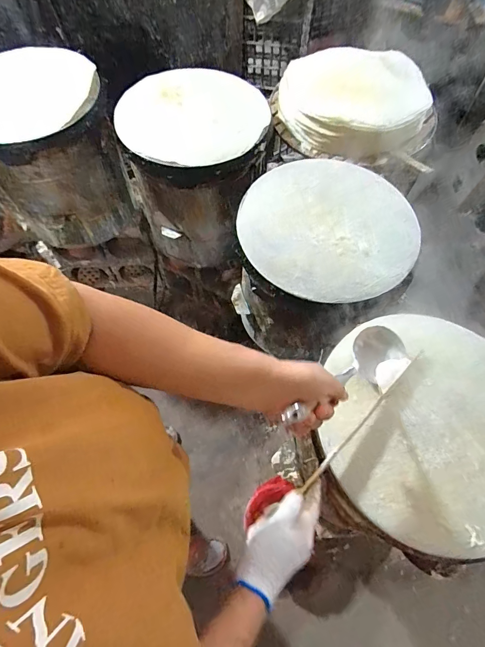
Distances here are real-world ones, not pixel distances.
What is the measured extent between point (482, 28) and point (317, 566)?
174.2 cm

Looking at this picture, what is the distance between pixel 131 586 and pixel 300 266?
0.541m

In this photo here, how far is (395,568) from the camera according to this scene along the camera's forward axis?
3.453 ft

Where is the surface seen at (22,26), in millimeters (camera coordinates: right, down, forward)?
(-696, -939, 1128)

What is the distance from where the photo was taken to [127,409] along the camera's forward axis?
30.0 centimetres

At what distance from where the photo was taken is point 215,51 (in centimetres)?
115.6

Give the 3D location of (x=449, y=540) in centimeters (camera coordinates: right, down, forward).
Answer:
(27.9, 29.3, 48.0)

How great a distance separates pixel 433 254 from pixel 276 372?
4.509 ft

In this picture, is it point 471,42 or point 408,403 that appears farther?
point 471,42

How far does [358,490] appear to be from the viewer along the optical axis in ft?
1.702

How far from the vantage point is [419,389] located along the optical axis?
1.832 ft

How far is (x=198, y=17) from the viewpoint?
1045 mm

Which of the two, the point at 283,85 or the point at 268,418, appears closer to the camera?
the point at 283,85

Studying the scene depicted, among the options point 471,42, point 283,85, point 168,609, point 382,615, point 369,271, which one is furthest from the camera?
point 471,42

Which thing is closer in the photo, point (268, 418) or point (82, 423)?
point (82, 423)

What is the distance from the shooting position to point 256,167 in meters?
0.818

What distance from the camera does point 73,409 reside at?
24.6 centimetres

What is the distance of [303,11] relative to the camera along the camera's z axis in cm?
101.2

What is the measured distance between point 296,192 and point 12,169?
0.676 metres

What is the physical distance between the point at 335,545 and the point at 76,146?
4.351 feet

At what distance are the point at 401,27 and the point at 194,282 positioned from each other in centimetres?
112.3

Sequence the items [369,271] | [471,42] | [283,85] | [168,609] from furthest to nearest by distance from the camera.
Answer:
[471,42], [283,85], [369,271], [168,609]

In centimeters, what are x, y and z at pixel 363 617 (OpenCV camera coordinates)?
(34.0, 82.4, 99.8)
